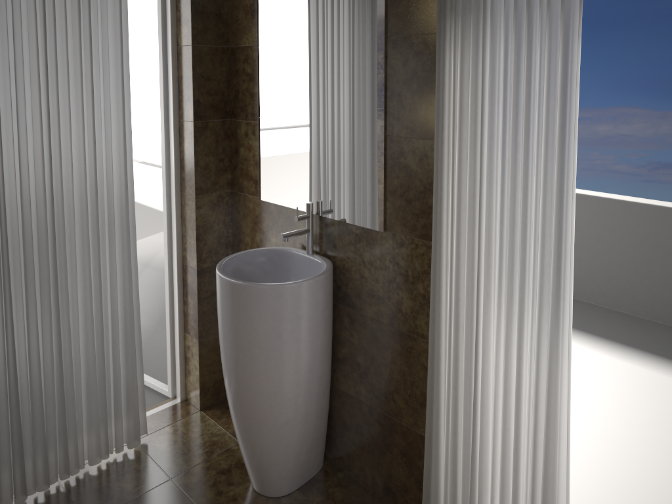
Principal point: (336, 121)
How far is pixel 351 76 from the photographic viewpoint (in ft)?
7.13

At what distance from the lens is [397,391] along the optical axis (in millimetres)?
2112

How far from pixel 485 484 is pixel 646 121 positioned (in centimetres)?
1508

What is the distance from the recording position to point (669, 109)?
1463 centimetres

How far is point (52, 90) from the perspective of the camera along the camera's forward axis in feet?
7.18

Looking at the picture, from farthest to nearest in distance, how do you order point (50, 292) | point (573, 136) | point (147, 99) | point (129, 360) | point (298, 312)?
point (147, 99) > point (129, 360) > point (50, 292) > point (298, 312) > point (573, 136)

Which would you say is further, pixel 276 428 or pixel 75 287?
pixel 75 287

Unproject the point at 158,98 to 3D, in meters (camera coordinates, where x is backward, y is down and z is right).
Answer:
(-2.82, -0.12, -0.88)

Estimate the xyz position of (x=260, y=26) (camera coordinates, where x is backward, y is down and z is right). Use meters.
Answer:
(-2.57, -0.43, -0.34)

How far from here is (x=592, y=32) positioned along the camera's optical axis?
14870 millimetres

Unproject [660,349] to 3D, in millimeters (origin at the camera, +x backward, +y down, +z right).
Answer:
(-3458, 1389, 1978)

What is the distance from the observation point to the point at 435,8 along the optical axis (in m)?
1.89

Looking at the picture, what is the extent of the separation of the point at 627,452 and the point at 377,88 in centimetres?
201

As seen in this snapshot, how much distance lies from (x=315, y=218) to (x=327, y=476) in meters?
1.06

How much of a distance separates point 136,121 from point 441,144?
1.75 meters

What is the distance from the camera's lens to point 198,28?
2658mm

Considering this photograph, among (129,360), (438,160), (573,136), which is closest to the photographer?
(573,136)

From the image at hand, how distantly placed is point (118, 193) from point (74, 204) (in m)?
0.18

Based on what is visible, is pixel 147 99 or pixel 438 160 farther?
pixel 147 99

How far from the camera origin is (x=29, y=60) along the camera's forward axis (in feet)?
6.97

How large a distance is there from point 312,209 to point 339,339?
1.78 feet

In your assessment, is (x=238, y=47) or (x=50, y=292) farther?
(x=238, y=47)

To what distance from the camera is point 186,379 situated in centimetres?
287
